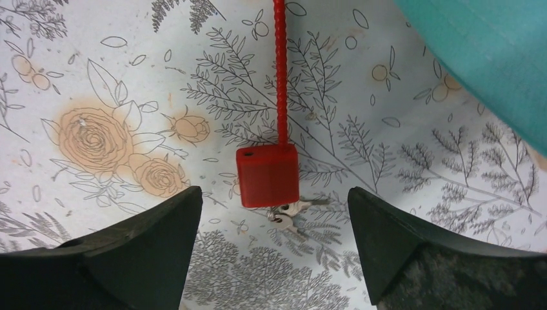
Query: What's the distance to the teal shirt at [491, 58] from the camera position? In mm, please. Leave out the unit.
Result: 79
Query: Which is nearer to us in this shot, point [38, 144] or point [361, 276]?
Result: point [38, 144]
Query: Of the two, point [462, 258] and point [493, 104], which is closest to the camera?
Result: point [462, 258]
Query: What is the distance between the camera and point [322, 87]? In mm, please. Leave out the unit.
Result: 149
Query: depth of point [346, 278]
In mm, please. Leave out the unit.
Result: 212
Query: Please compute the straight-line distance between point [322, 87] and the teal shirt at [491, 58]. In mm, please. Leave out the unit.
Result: 80
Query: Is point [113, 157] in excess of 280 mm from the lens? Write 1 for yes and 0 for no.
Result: 0
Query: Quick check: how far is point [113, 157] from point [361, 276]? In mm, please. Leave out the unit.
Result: 191
